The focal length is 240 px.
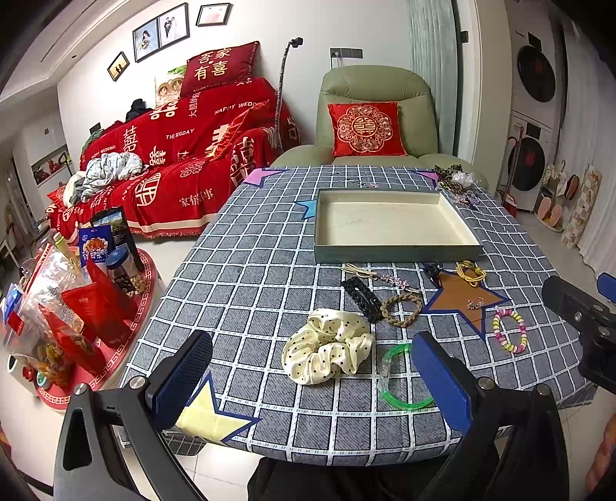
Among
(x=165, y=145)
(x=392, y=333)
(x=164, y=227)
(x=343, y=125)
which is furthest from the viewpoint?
(x=165, y=145)

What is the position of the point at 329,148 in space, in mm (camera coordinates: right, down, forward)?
(108, -669, 1264)

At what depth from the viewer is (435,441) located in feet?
0.529

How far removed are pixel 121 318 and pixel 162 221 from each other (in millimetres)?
1039

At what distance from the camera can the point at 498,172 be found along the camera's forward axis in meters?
1.121

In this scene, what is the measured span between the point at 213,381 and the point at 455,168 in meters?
0.793

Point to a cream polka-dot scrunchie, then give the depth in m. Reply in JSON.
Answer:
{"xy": [327, 353], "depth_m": 0.225}

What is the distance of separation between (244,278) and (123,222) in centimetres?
58.1

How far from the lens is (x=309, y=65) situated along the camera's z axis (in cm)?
140.3

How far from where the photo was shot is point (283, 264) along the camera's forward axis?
374 mm

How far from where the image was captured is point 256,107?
1.150 metres

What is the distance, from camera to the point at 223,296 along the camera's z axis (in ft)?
1.094

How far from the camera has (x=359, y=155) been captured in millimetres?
1156

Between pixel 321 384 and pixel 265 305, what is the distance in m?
0.135

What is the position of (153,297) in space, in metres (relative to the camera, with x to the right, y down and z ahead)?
(-0.498, 0.107, 0.628)

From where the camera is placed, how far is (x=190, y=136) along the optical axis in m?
1.507

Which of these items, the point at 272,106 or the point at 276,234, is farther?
the point at 272,106

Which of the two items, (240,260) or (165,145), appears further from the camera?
(165,145)
